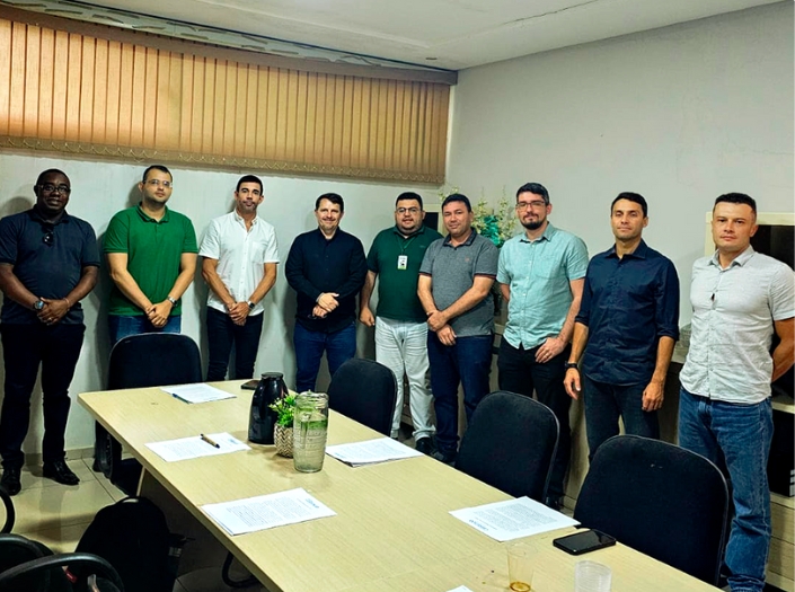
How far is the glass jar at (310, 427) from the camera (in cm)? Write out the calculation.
Edges: (312, 392), (307, 472)
Physical size ≈ 24.9 cm
Apparent size = sqrt((312 - 307)^2 + (472 - 392)^2) = 80 px
Focal length ≈ 720 px
Distance from the camera = focal length * physical size / apparent size = 720 * 24.9 / 80 = 224.1 cm
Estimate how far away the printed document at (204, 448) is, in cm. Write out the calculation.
Edges: (146, 445), (249, 448)
Physical size ≈ 34.7 cm
Apparent size = sqrt((249 - 146)^2 + (448 - 445)^2) = 103 px
Distance from the camera = focal length * physical size / apparent size = 720 * 34.7 / 103 = 242.6 cm
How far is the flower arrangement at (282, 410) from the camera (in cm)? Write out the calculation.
Edges: (290, 393), (290, 427)
Physical size ≈ 11.0 cm
Apparent size = 427 - 393 = 34 px
Distance from the camera = focal length * physical size / apparent size = 720 * 11.0 / 34 = 232.9 cm
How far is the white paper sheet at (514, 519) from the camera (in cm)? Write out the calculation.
Edges: (449, 512), (579, 523)
Physical size ≈ 34.9 cm
Apparent size = sqrt((579 - 449)^2 + (523 - 512)^2) = 130 px
Distance from the camera = focal length * physical size / apparent size = 720 * 34.9 / 130 = 193.3 cm
